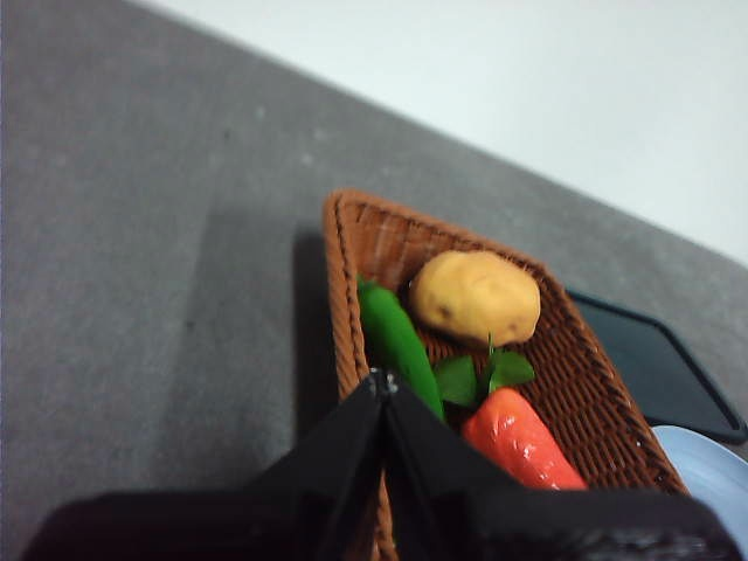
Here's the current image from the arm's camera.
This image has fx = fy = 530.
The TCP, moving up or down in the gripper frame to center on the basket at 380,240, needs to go 0.03 meters down.
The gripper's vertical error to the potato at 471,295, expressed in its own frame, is 0.05 meters down.
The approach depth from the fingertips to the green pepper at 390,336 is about 0.15 meters.
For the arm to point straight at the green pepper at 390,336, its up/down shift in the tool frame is 0.06 meters down.
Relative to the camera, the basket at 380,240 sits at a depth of 0.38 meters.
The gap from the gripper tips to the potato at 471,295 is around 0.21 meters.
